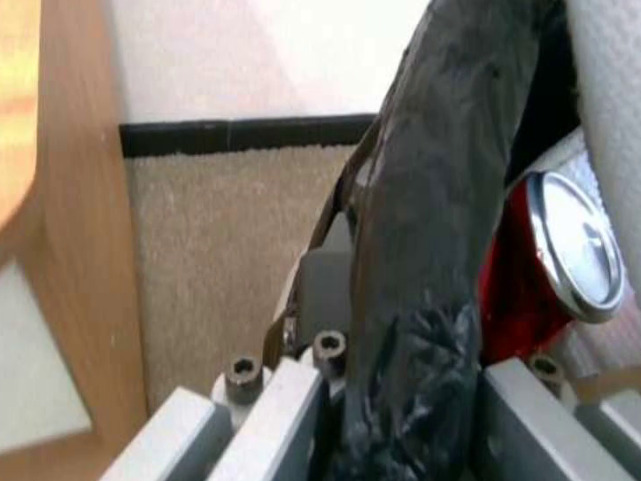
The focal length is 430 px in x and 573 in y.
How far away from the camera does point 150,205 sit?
0.661m

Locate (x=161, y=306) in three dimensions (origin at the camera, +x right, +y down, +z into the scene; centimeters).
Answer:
(-22.9, 7.2, 62.1)

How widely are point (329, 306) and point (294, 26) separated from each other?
0.545m

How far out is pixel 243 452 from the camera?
0.070 m

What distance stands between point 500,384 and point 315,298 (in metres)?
0.046

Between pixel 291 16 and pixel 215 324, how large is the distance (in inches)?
13.43

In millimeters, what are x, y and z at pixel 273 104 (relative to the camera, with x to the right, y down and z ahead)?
(-76, -163, 691)

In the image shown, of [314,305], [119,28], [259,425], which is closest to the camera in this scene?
[259,425]

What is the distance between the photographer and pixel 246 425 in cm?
7.4

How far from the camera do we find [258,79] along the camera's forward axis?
64.7 cm

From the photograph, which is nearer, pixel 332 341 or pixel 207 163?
pixel 332 341

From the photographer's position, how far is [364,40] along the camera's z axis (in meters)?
0.644

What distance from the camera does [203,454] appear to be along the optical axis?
7.6cm

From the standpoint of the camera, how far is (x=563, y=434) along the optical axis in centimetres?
7.3

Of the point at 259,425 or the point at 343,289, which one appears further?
the point at 343,289

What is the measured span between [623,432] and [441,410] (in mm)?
33

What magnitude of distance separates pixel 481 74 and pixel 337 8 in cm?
54.9

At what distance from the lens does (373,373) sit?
0.255 feet

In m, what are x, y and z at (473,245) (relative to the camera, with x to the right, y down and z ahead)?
(0.029, 0.001, 0.082)

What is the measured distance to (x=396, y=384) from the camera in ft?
0.252

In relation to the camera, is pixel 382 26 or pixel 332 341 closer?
pixel 332 341

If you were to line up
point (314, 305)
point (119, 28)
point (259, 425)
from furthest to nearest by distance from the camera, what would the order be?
point (119, 28) → point (314, 305) → point (259, 425)
